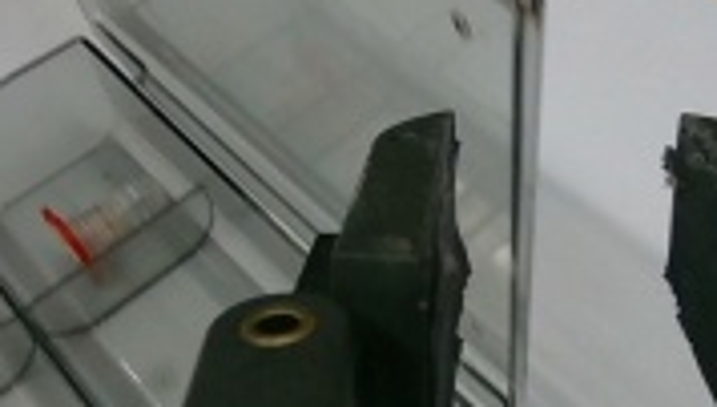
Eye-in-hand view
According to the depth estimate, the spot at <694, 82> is 30 centimetres from the camera.
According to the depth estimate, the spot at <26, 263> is 29 centimetres from the camera.
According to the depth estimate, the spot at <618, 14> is 32 centimetres from the camera.
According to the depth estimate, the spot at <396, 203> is 8 centimetres from the camera.
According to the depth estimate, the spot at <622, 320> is 25 centimetres from the camera.
